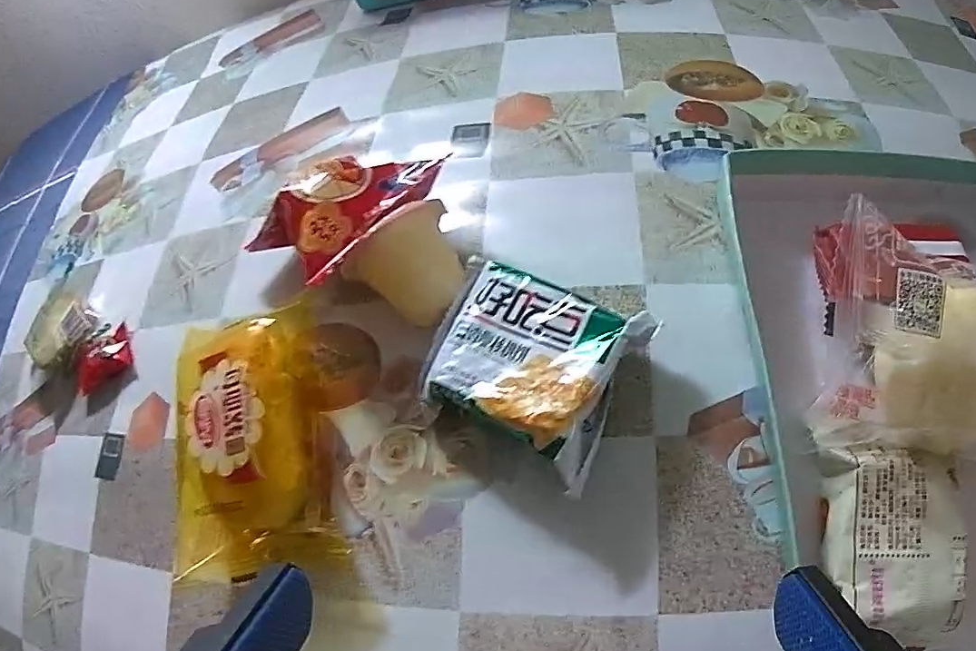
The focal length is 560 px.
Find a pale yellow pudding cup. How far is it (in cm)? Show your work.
Location: (406, 271)
Endpoints: (377, 227), (461, 289)
Apparent size = √((461 - 377)² + (289 - 227)²) = 104 px
Real size ≈ 3.9 cm
Depth = focal length · real size / apparent size = 560 · 3.9 / 104 = 21.0 cm
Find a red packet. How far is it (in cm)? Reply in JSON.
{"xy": [882, 240], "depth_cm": 13.4}
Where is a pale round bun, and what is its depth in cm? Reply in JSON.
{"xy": [930, 372], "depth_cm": 13.0}
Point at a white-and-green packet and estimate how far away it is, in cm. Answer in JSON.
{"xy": [538, 362], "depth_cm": 17.8}
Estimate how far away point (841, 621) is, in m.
0.082
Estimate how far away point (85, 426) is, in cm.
23.2
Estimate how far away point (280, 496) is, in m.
0.170
